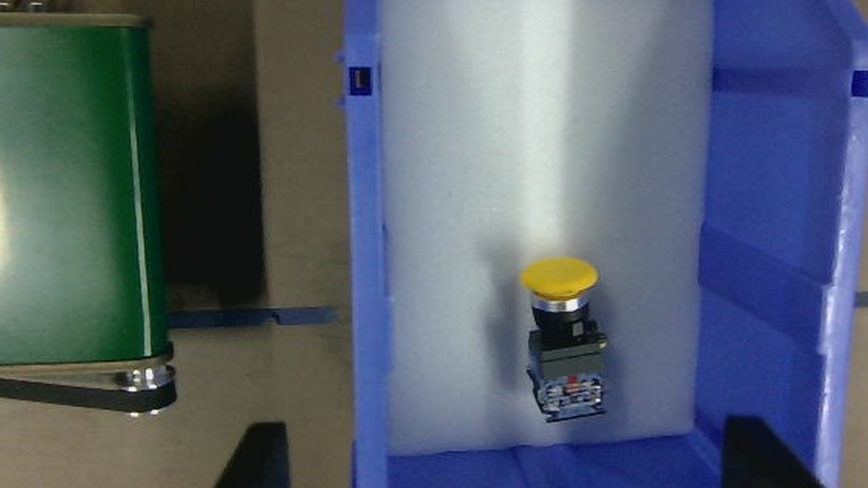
Question: How close are the fingertips to the yellow-capped button, distance-wise?
Answer: 204 mm

